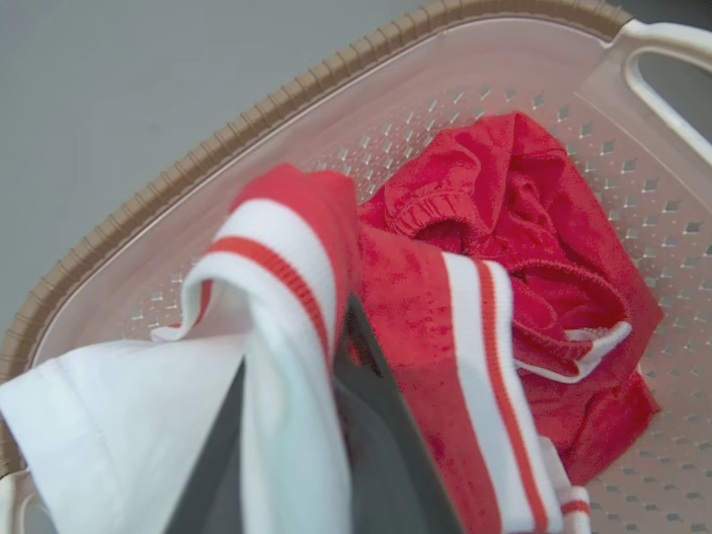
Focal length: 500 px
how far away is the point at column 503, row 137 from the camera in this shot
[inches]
The point at column 503, row 137 lies at roughly 10.3in from the camera.
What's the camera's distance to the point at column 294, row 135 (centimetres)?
The point at column 294, row 135 appears at a camera distance of 20.8cm.
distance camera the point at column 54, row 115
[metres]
The depth of the point at column 54, row 115 is 0.389m.
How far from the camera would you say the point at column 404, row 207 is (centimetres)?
The point at column 404, row 207 sits 25.3cm from the camera.
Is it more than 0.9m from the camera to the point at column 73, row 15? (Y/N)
N
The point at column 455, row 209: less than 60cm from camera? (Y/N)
Y
